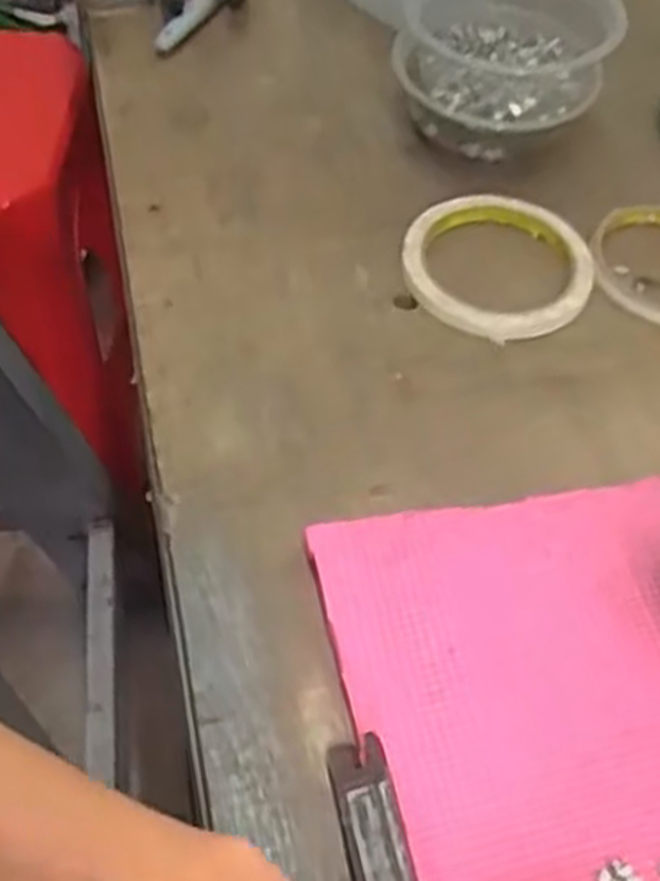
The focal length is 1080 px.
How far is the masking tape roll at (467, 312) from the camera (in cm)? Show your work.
Edge pixels: (401, 269), (595, 269)
Physical size ≈ 10.1 cm
Apparent size = 595 − 401 = 194 px
Distance from the camera = focal length × physical size ÷ apparent size = 1080 × 10.1 ÷ 194 = 56.2 cm
